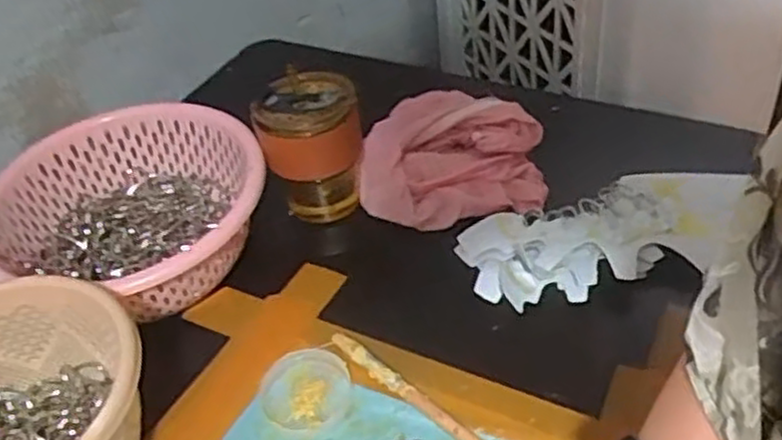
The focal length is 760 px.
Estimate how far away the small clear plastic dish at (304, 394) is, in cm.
53.6
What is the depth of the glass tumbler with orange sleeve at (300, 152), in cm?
65.5
